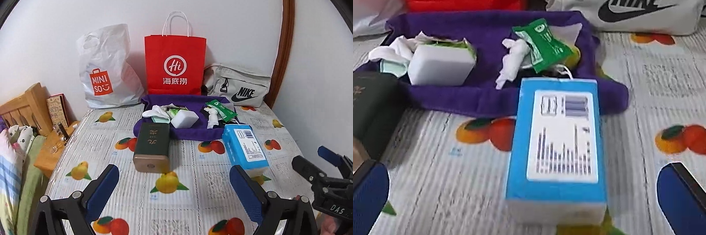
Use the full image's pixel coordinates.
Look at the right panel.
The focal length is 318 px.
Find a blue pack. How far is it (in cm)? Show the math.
Position in the image: (558, 143)
Edges: (511, 151), (603, 151)
Size in the image = 603 - 511 = 92 px
True size ≈ 8.7 cm
Distance = focal length * true size / size in the image = 318 * 8.7 / 92 = 30.1 cm
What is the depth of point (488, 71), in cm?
47.0
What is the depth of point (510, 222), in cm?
29.0
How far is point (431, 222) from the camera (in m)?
0.288
